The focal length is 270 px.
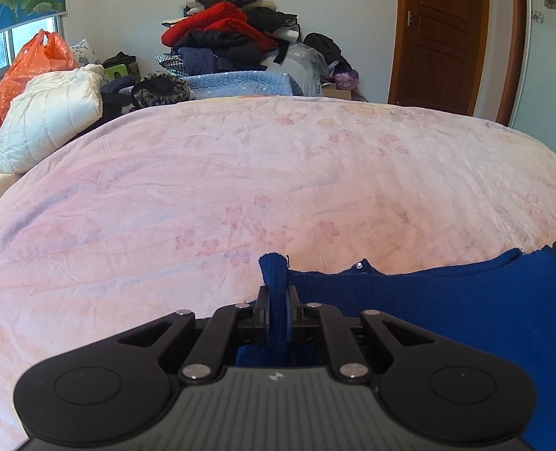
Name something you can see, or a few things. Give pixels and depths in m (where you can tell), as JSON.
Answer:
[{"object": "pink flowered bed cover", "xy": [278, 169], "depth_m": 0.298}, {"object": "brown door", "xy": [439, 44], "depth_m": 1.532}, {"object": "orange bag", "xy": [31, 65]}, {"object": "white quilted jacket", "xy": [50, 112]}, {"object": "dark blue knitted garment", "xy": [439, 312], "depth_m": 0.156}]

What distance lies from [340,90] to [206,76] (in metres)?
1.268

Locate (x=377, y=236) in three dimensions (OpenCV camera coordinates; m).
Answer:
(0.086, 0.010, 0.220)

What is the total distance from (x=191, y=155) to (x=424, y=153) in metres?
0.330

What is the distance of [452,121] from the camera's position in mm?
467

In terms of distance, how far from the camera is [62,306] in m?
0.158

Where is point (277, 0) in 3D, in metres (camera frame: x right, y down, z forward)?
(-0.001, -1.739, 1.516)

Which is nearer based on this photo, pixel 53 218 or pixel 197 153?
pixel 53 218

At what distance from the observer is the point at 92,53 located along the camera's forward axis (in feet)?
4.492

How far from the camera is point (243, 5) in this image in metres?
1.247

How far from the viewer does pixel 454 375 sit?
48mm

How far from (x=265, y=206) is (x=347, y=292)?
4.59 inches

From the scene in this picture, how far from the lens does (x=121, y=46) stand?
1.772 meters

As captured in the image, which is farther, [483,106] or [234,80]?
[483,106]

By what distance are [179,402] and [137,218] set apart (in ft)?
0.745

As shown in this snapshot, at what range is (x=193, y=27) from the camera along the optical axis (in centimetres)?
119.5

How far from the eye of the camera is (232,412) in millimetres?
44
